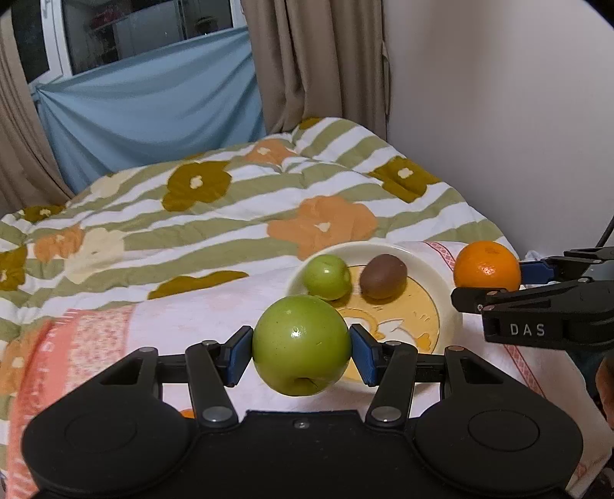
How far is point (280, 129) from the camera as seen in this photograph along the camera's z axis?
47.98 inches

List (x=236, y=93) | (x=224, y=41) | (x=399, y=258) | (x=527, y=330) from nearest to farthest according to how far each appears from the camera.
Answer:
(x=527, y=330) → (x=399, y=258) → (x=224, y=41) → (x=236, y=93)

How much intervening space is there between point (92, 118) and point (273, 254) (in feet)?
4.126

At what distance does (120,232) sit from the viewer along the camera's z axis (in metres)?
0.772

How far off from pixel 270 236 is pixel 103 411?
0.672 m

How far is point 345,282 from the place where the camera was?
317 mm

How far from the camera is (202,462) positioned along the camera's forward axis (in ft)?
0.146

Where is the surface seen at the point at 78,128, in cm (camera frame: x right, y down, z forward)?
(-113.7, -70.3, 99.4)

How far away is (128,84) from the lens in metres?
0.976

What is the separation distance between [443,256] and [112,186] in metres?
1.211

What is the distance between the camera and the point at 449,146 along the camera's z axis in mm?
970

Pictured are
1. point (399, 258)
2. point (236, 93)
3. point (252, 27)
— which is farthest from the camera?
point (236, 93)

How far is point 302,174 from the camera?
861mm

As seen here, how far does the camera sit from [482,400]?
0.059 meters

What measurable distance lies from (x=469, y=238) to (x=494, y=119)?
481mm

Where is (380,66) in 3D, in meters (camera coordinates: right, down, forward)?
(0.372, -0.956, 1.083)

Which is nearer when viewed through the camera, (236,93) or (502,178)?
(502,178)

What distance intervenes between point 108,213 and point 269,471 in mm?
1099

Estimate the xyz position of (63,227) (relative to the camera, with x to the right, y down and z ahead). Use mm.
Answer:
(-953, -159, 843)

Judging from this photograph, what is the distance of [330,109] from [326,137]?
0.774ft

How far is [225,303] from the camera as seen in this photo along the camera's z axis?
35.1 centimetres
